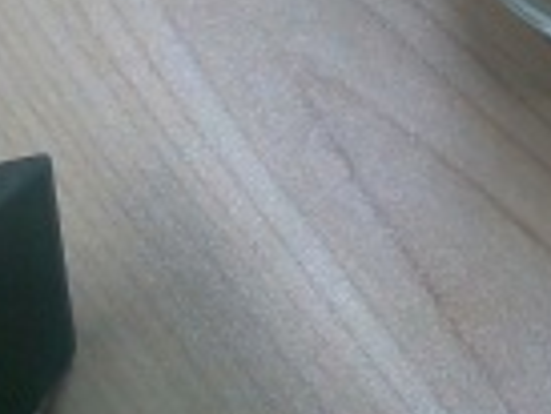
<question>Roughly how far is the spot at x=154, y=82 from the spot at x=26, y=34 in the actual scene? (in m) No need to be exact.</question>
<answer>0.02m</answer>
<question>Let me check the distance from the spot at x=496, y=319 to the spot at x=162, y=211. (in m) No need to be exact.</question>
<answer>0.04m</answer>
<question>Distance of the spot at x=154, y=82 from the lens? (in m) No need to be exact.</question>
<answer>0.11m</answer>
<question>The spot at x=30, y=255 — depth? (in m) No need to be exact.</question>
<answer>0.07m</answer>
